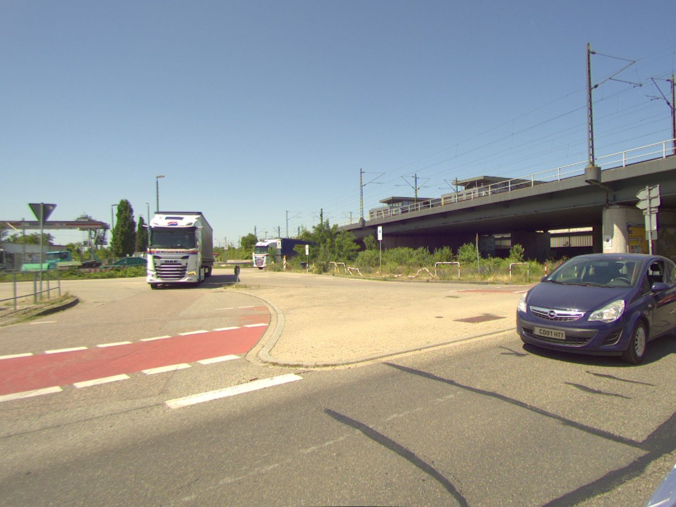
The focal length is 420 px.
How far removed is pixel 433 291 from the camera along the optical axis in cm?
1816

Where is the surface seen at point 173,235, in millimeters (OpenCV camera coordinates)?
(-9344, -1008, 24385)

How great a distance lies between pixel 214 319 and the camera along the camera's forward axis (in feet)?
33.5

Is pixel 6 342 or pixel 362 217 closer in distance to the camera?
pixel 6 342

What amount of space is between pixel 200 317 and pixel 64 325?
2821 mm

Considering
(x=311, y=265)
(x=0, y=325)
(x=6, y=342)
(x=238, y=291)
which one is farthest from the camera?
(x=311, y=265)

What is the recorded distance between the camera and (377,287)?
20.8 meters

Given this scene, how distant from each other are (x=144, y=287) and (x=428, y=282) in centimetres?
1625

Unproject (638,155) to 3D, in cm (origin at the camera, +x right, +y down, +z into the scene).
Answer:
(1832, -575, 2463)

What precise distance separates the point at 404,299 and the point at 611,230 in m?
21.1

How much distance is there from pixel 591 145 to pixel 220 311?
2646cm

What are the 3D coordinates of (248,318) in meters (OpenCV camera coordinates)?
(-2.14, 1.50, 10.20)

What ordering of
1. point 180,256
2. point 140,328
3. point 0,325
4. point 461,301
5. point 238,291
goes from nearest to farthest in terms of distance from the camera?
point 140,328
point 0,325
point 461,301
point 238,291
point 180,256

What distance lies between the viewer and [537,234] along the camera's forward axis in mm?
64947

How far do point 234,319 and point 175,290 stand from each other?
12448 mm

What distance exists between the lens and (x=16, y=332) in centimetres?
873

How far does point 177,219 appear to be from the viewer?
74.8ft

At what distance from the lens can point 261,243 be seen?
187 feet

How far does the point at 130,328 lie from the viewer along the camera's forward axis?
9062mm

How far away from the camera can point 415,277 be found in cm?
2596

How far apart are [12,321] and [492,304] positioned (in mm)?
12471

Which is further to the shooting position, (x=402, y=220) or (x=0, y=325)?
(x=402, y=220)

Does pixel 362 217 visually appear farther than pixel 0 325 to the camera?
Yes
